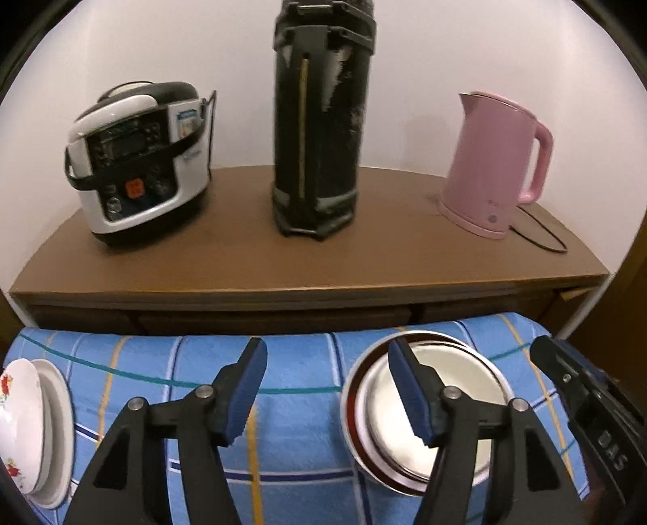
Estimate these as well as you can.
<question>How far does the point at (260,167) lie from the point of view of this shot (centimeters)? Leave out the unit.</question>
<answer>49.6</answer>
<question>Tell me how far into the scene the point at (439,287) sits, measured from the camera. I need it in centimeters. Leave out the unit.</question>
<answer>25.1</answer>
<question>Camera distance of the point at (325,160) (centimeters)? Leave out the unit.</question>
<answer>23.5</answer>
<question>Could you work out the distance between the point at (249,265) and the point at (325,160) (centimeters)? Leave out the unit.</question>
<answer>13.4</answer>
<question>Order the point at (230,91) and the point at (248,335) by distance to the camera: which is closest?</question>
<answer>point at (248,335)</answer>
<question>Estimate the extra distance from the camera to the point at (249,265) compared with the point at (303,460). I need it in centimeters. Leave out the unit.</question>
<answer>9.5</answer>
